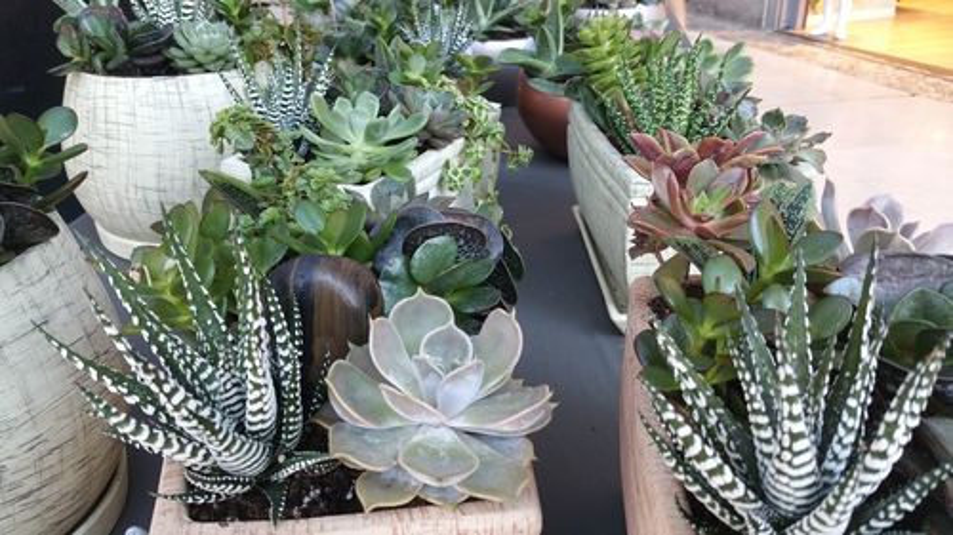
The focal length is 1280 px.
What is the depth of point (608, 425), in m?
0.79
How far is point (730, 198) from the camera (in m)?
0.67
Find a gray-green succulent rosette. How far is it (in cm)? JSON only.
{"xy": [435, 408], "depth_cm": 59.5}
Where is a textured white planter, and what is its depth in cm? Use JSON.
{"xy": [607, 208], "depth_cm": 85.0}
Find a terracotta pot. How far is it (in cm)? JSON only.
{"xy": [363, 522], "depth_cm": 58.1}
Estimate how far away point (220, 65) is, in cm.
93.4
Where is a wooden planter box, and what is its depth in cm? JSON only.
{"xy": [637, 444], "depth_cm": 61.6}
